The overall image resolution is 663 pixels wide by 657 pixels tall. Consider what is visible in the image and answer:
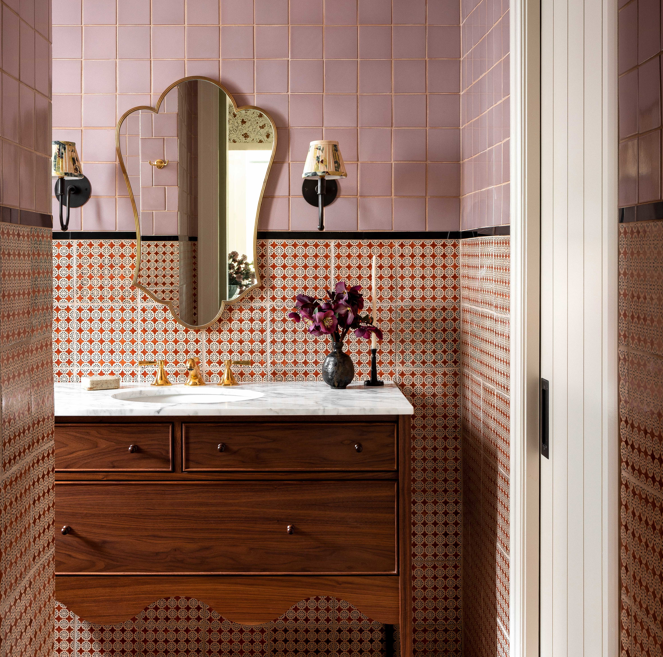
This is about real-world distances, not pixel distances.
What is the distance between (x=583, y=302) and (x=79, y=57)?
6.78 ft

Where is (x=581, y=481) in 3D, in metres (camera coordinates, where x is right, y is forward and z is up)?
(0.51, 1.47, -0.31)

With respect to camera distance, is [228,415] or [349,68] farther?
[349,68]

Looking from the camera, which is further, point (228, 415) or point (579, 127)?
point (228, 415)

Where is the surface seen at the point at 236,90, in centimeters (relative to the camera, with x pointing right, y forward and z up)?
(-35, 266, 87)

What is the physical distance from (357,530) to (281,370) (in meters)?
0.75

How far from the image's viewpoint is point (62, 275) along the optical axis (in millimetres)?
2682

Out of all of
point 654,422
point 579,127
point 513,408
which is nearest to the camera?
point 654,422

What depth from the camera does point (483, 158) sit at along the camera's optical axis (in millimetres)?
2269

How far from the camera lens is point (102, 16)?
2.64 metres

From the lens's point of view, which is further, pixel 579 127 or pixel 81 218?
pixel 81 218

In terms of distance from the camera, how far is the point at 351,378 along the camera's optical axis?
2511 millimetres

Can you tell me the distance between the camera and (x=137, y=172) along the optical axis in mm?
2652

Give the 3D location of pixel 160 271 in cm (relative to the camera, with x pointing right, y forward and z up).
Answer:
(-64, 268, 21)

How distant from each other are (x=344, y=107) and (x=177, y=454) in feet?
4.55

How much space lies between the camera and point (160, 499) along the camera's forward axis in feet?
7.14

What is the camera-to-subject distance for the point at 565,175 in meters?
1.58

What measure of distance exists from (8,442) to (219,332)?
5.67 feet

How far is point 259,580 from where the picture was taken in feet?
7.17

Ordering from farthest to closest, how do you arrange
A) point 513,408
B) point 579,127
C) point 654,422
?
point 513,408 → point 579,127 → point 654,422

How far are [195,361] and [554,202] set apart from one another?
4.90 feet

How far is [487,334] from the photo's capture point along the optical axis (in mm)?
2235

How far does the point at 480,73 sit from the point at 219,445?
1421 mm
